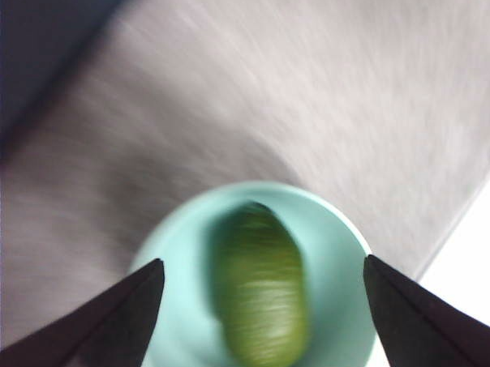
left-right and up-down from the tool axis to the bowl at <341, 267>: 4.0 centimeters right, 4.4 centimeters down
